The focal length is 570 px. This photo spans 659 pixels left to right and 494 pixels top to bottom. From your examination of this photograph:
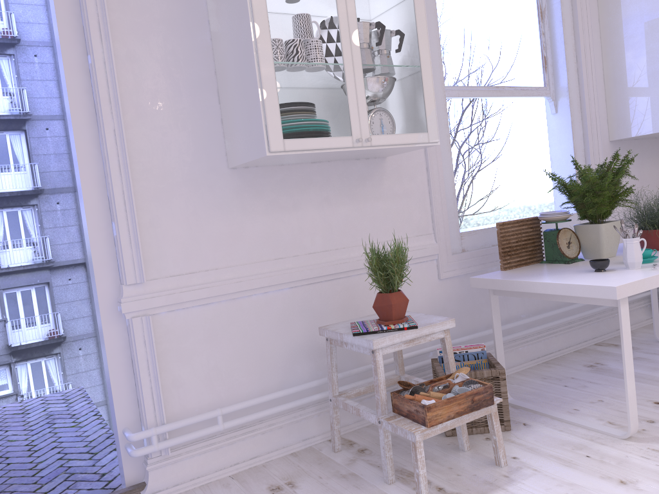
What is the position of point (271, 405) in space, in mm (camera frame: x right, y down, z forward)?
(-253, 689, 2478)

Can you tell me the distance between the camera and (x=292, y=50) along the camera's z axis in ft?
6.85

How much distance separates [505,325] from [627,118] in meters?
1.60

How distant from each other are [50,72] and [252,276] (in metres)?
3.79

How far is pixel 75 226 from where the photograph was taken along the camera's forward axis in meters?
5.15

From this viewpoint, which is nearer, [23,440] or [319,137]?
[319,137]

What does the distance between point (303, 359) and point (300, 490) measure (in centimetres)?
60

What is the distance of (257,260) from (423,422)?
97 centimetres

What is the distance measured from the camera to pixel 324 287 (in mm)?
2612

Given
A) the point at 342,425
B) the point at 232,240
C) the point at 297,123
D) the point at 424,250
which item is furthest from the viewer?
the point at 424,250

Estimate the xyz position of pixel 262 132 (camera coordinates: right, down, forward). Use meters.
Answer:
(-0.24, -0.41, 2.05)

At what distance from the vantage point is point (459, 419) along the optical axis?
201 centimetres

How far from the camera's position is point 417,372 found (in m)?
2.88

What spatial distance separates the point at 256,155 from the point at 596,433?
68.3 inches

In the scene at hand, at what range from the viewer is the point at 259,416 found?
237 cm

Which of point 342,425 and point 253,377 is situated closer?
point 253,377

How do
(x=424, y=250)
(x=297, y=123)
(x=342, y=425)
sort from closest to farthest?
(x=297, y=123) < (x=342, y=425) < (x=424, y=250)

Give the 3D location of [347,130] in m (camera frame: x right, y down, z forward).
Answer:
(0.07, -0.45, 2.21)

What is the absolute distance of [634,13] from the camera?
3.45 m

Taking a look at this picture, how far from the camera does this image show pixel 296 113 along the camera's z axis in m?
2.09

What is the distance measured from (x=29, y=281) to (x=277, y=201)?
347 cm

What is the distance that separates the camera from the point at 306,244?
2564mm

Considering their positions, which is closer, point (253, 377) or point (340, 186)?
point (253, 377)
